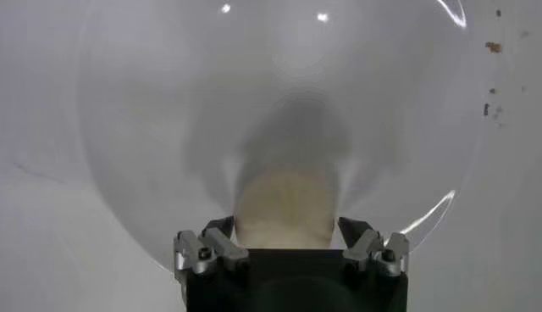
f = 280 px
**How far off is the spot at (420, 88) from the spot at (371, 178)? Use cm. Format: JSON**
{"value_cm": 8.9}

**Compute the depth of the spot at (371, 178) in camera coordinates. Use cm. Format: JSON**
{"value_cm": 24.8}

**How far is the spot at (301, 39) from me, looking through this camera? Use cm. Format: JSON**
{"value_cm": 23.2}

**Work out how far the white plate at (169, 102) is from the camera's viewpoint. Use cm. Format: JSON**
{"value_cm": 22.9}

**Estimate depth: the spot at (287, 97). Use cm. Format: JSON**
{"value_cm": 23.7}

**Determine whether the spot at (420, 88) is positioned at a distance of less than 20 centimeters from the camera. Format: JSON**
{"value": false}

